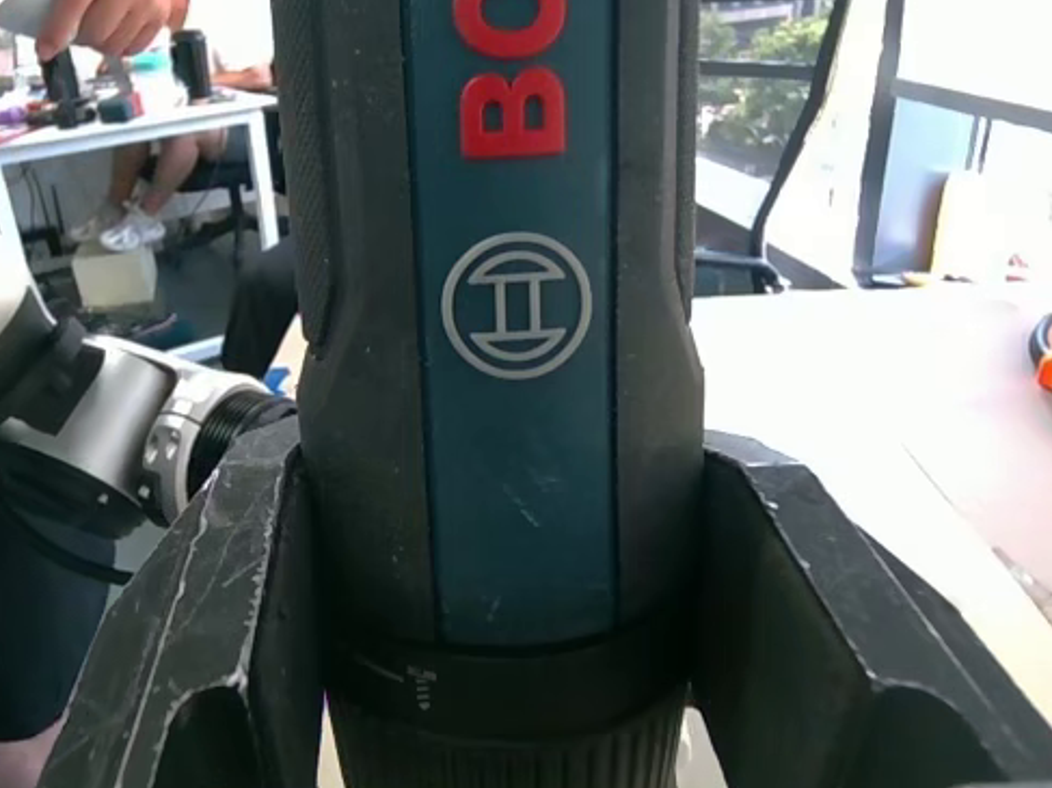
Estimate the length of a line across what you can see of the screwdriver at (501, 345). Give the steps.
Physical span ≈ 3.3 cm
Edges: (309, 347), (691, 344)
Span in the image = sqrt((691 - 309)^2 + (347 - 344)^2) = 382 px
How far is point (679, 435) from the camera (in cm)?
7.4
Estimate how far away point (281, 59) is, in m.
0.068
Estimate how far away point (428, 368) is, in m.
0.069
